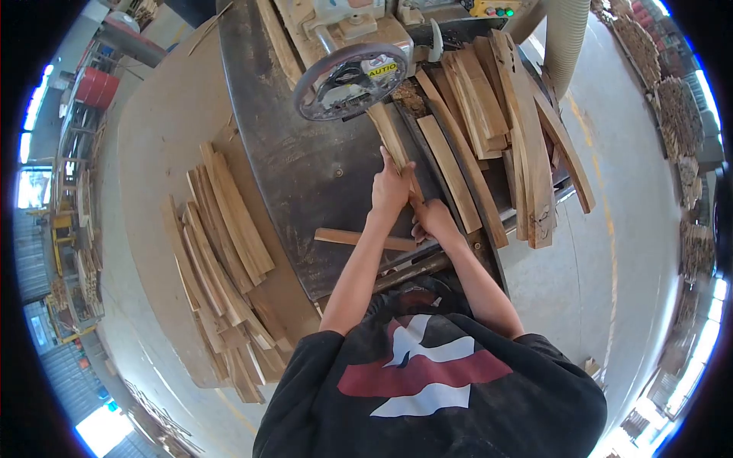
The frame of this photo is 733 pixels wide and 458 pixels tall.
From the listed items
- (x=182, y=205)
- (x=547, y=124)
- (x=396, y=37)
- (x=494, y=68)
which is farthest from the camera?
(x=182, y=205)

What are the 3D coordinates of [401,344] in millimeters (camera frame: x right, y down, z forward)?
(43, 187, 327)

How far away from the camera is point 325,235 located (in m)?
0.506

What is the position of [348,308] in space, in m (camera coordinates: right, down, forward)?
(-0.043, 0.150, 0.393)

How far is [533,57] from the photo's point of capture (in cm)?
125.5

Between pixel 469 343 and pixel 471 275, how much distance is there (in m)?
0.154

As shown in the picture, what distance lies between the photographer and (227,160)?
1.813 ft

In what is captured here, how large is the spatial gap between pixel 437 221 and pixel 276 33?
0.591 metres

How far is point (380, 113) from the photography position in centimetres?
50.1

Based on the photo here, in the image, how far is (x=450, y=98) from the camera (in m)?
0.493

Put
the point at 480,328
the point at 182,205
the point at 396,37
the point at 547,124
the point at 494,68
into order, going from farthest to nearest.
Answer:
the point at 182,205
the point at 547,124
the point at 494,68
the point at 396,37
the point at 480,328

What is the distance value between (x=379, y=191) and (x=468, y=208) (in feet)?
0.659

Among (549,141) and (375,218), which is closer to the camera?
(375,218)

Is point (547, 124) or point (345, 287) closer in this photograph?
point (345, 287)

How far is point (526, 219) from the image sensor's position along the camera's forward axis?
40.7cm

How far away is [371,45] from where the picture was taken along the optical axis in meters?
0.243

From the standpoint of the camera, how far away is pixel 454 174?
482mm

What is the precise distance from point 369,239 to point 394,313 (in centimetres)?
16.0

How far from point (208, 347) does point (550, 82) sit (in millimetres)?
1427

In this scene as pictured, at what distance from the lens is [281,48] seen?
40.4 cm

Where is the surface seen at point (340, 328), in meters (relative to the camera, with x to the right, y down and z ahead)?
(-0.057, 0.187, 0.383)

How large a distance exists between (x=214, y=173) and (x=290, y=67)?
34.6 cm

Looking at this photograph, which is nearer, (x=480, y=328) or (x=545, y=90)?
(x=480, y=328)
